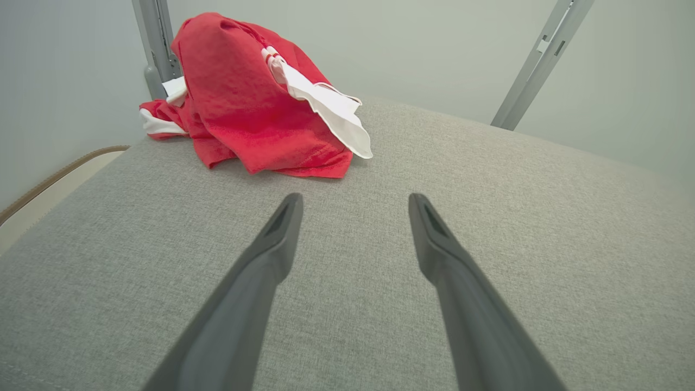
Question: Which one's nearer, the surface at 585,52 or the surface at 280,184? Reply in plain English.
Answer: Should be the surface at 280,184.

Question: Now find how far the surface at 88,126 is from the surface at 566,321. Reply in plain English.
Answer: Just about 83.2 centimetres.

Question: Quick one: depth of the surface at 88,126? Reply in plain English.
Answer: Looks like 54.0 centimetres.

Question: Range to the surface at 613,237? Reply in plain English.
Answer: Depth: 28.1 centimetres.

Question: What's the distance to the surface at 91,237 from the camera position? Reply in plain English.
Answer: It's roughly 20.1 centimetres from the lens.

